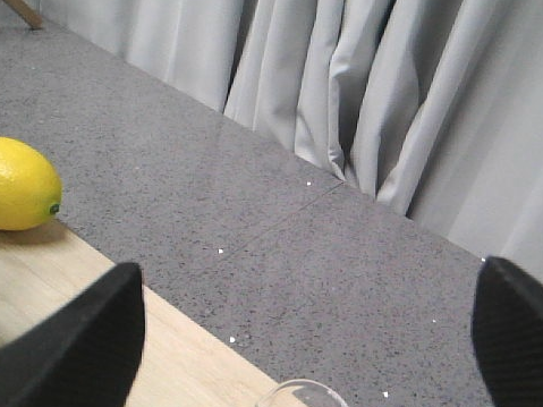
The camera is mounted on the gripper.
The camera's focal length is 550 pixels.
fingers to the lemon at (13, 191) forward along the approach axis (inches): 10.2
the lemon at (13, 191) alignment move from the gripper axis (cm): 21.0 left / 9.5 down
